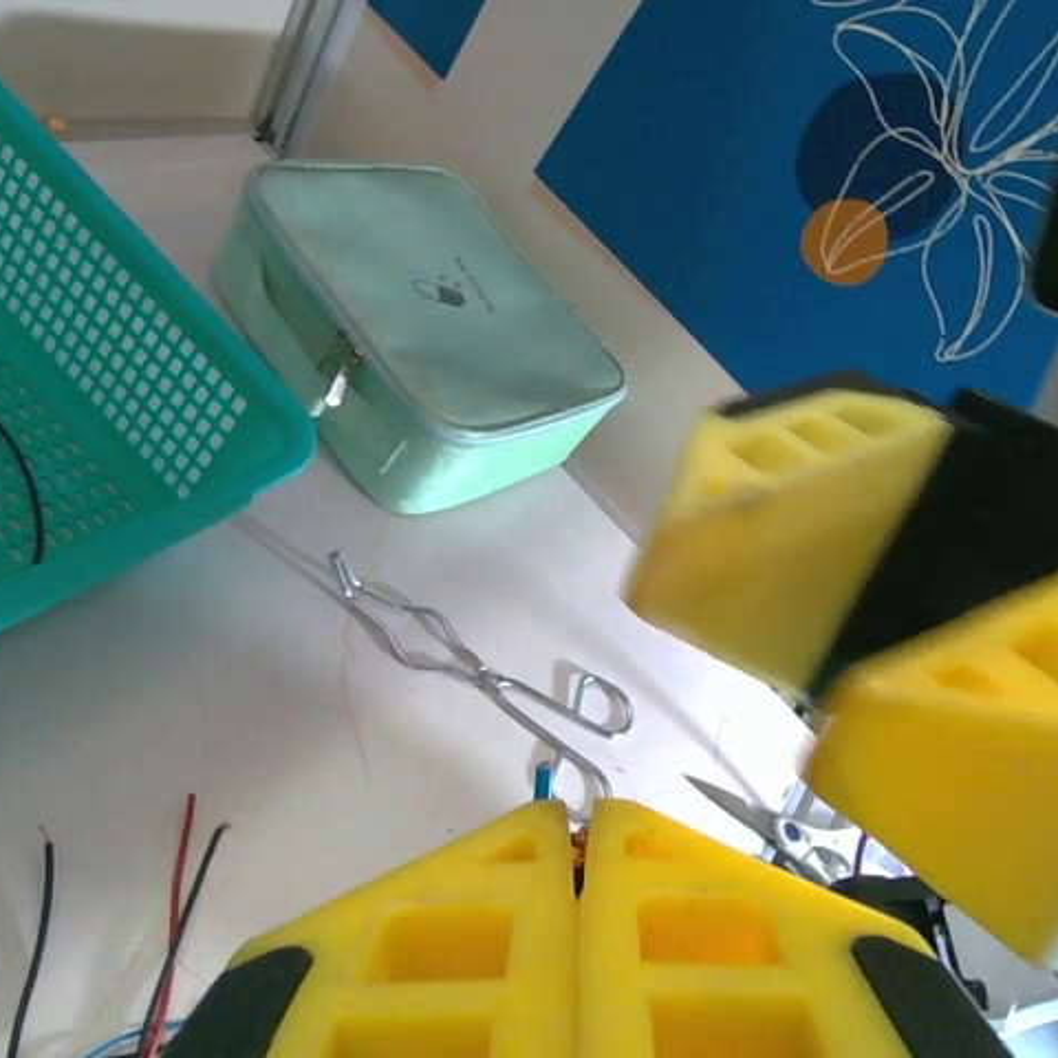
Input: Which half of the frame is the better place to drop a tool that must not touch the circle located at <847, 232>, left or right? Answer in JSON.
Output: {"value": "left"}
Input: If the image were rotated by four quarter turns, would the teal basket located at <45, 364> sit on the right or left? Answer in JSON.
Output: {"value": "left"}
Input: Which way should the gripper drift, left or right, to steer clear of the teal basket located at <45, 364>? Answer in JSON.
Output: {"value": "right"}
